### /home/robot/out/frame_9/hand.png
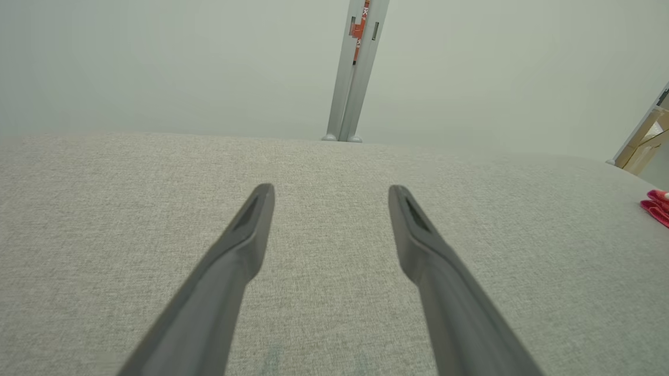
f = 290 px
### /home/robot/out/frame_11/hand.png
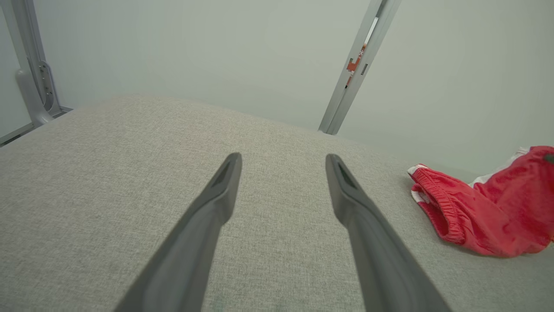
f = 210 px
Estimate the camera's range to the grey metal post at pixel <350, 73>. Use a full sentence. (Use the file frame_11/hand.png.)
Relative to the camera, the grey metal post at pixel <350, 73> sits at a depth of 676 mm.

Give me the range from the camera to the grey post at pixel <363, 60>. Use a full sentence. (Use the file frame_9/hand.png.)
The scene depth at the grey post at pixel <363, 60> is 622 mm.

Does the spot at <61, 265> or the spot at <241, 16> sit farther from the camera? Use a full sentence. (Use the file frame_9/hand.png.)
Looking at the spot at <61, 265> and the spot at <241, 16>, the one further back is the spot at <241, 16>.

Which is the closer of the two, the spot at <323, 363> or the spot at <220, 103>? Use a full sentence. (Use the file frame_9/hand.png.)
Looking at the spot at <323, 363> and the spot at <220, 103>, the camera sits closer to the spot at <323, 363>.

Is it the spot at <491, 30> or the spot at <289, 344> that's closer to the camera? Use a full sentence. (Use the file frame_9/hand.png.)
The spot at <491, 30> and the spot at <289, 344> differ in depth, and the closer of them is the spot at <289, 344>.

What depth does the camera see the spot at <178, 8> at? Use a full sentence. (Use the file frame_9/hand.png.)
The estimated depth of the spot at <178, 8> from the camera is 490 mm.

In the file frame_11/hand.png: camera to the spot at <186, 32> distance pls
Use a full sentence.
Measured from the camera, the spot at <186, 32> is 629 mm away.

